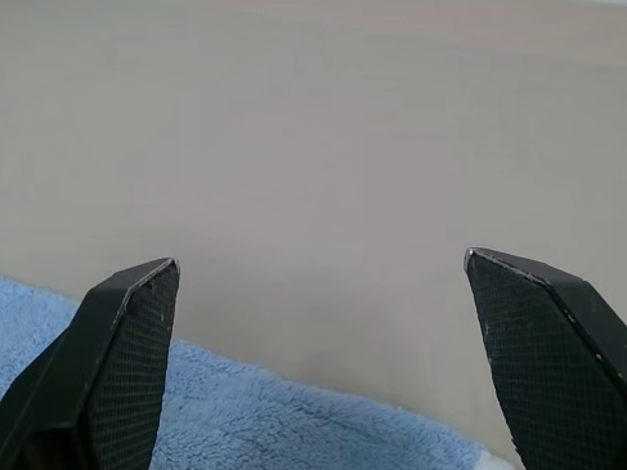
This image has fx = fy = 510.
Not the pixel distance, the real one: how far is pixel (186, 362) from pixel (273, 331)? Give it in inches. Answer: about 1.2 inches
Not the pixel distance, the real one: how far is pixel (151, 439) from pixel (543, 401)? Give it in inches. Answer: about 2.4 inches
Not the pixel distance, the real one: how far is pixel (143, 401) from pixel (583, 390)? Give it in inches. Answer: about 2.5 inches
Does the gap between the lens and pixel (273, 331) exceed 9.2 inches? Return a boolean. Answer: false
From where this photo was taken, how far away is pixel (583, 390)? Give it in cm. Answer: about 6.9 centimeters
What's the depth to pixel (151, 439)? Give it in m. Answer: about 0.079 meters
